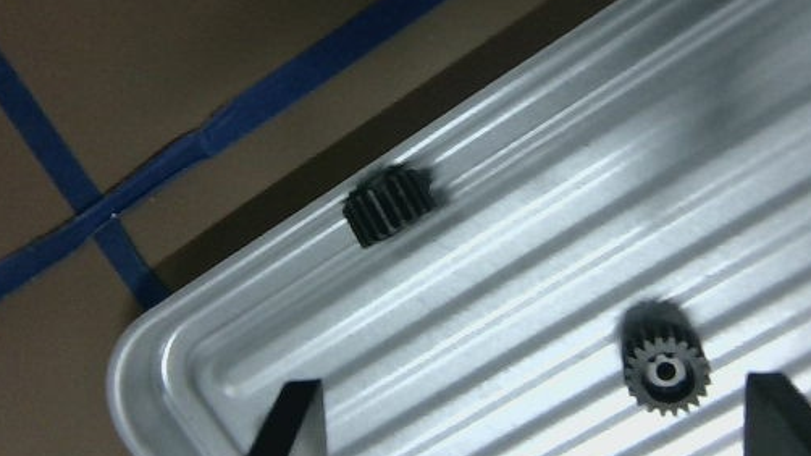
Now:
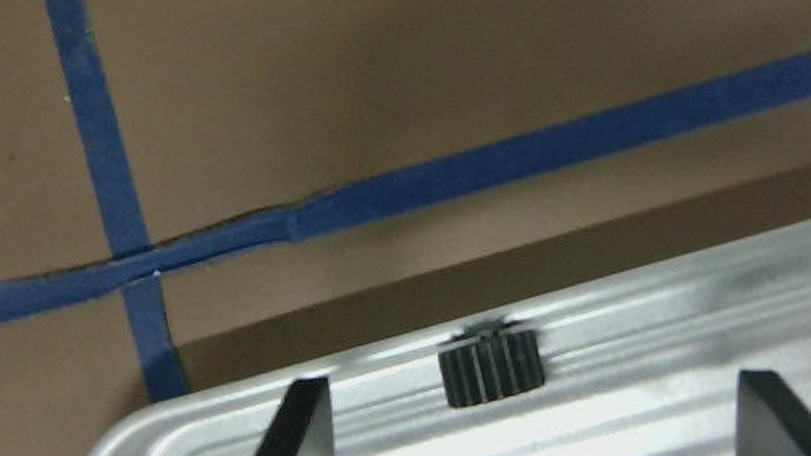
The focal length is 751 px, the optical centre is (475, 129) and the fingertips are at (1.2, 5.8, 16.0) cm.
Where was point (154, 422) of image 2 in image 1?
[150, 327]
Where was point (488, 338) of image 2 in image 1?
[381, 184]
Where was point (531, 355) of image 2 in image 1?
[420, 186]
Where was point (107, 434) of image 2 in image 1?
[115, 347]
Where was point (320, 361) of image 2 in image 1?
[257, 242]
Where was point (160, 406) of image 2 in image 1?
[149, 315]
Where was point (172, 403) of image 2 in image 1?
[157, 310]
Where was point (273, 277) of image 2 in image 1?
[206, 189]
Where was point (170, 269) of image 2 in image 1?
[123, 208]
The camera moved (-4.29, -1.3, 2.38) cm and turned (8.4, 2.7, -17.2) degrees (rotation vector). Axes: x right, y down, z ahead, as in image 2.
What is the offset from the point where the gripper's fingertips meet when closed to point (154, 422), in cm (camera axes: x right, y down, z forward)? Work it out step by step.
Same point in image 1: (150, 327)
Lens distortion: small
Without the rotation = (150, 327) rotated by (-8.4, -2.7, 17.2) degrees = (28, 335)
Disparity in x = 28 - 154 = -126 px
Pixels from centre = 28 - 475 = -447 px
Depth = (focal length · move right - pixels from centre · move ahead) / disparity = (751 · (-4.29) - (-447) · 2.38) / (-126) = (-3221.79 - (-1063.86)) / (-126) = -2157.93 / (-126) = 17.1 cm
Right of the camera = (x - centre x) · depth / focal length = (154 - 475) · 17.1 / 751 = -7.3 cm
Down from the camera = (y - centre y) · depth / focal length = (422 - 129) · 17.1 / 751 = 6.7 cm
From the fingertips = (right, down, depth) - fingertips = (-7.3, 6.7, 17.1) - (1.2, 5.8, 16.0) = (-8.5, 0.9, 1.1) cm
Between the fingers? no
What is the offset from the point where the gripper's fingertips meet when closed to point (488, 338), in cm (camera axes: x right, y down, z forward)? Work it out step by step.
Same point in image 1: (381, 184)
Lens distortion: small
Without the rotation = (381, 184) rotated by (-8.4, -2.7, 17.2) degrees = (314, 259)
Disparity in x = 314 - 488 = -174 px
Pixels from centre = 314 - 475 = -161 px
Depth = (focal length · move right - pixels from centre · move ahead) / disparity = (751 · (-4.29) - (-161) · 2.38) / (-174) = (-3221.79 - (-383.18)) / (-174) = -2838.61 / (-174) = 16.3 cm
Right of the camera = (x - centre x) · depth / focal length = (488 - 475) · 16.3 / 751 = 0.3 cm
Down from the camera = (y - centre y) · depth / focal length = (338 - 129) · 16.3 / 751 = 4.5 cm
From the fingertips = (right, down, depth) - fingertips = (0.3, 4.5, 16.3) - (1.2, 5.8, 16.0) = (-0.9, -1.3, 0.3) cm
Between the fingers? maybe
